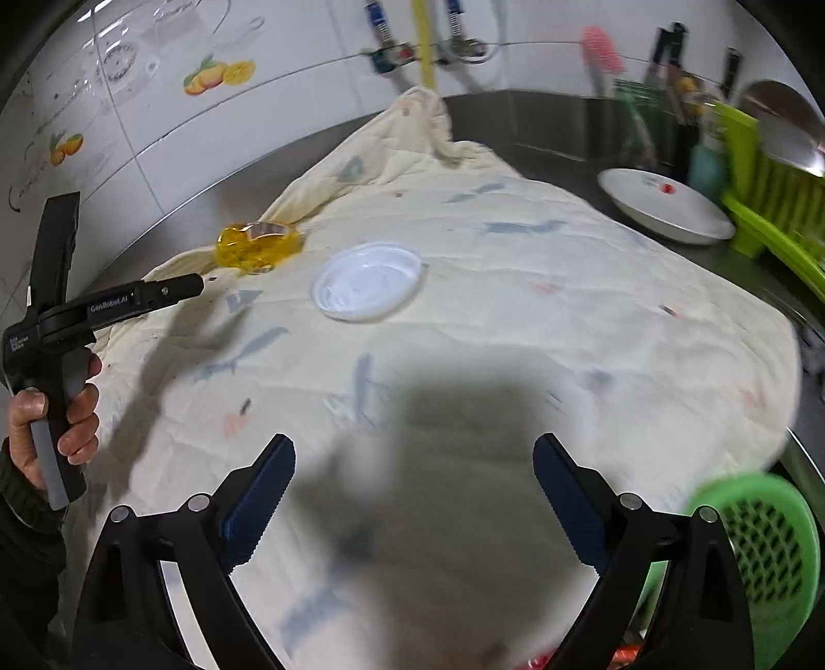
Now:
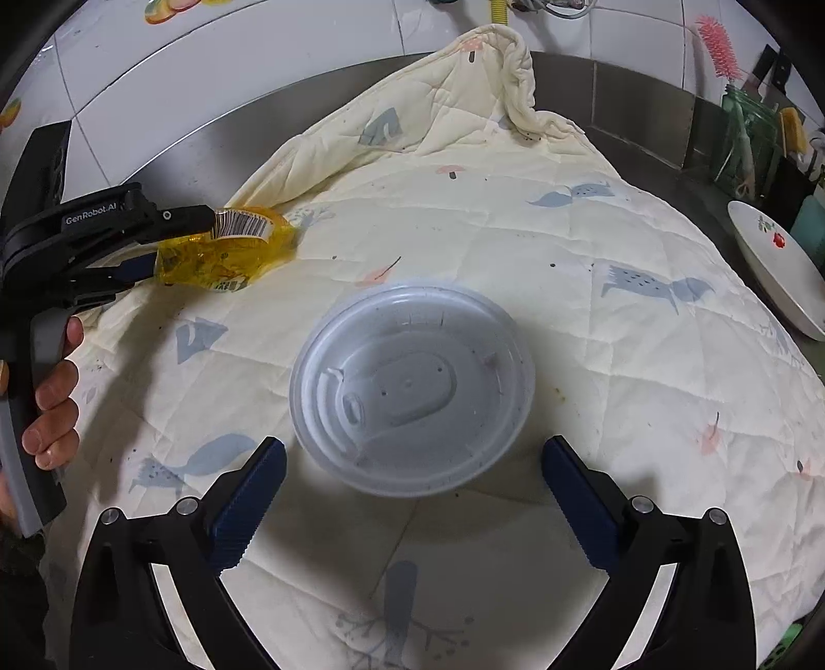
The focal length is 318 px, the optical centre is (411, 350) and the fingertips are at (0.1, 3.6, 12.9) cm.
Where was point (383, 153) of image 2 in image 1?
[354, 187]
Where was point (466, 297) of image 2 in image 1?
[397, 246]
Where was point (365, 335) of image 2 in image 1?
[344, 272]
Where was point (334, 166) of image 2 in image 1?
[323, 197]
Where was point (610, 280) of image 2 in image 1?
[486, 230]
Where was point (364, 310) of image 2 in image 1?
[343, 261]
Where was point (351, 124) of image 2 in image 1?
[331, 169]
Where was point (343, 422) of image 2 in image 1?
[335, 305]
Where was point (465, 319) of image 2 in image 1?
[395, 256]
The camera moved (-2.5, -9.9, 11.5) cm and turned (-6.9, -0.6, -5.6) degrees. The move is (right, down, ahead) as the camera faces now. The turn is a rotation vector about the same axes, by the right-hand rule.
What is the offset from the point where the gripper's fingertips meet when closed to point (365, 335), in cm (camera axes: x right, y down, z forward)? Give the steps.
In image 1: (344, 272)
Lens distortion: small
With the camera's turn undone = (344, 272) rotated by (6.9, 0.6, 5.6) degrees = (355, 224)
Disparity in y = 224 − 335 = -111 px
Pixels from centre = 224 − 350 = -126 px
Depth = (focal length × move down − pixels from centre × move ahead) / disparity = (318 × (-9.9) − (-126) × 11.5) / (-111) = (-3148.2 − (-1449)) / (-111) = -1699.2 / (-111) = 15.3 cm
Right of the camera = (x − centre x) × depth / focal length = (365 − 411) × 15.3 / 318 = -2.2 cm
Down from the camera = (y − centre y) × depth / focal length = (335 − 350) × 15.3 / 318 = -0.7 cm
From the fingertips = (right, down, depth) − fingertips = (-2.2, -0.7, 15.3) − (0.1, 3.6, 12.9) = (-2.3, -4.3, 2.4) cm
Would closing now pinch that exact spot? no
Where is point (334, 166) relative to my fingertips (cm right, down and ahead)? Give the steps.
In image 1: (323, 197)
Lens distortion: too large to triangulate
Estimated depth ≈ 23.7 cm
Right of the camera ≈ -6.6 cm
Down from the camera ≈ -16.0 cm
From the fingertips = (right, down, depth) − fingertips = (-6.6, -16.0, 23.7) − (0.1, 3.6, 12.9) = (-6.7, -19.6, 10.8) cm
Would closing now pinch that exact spot? no
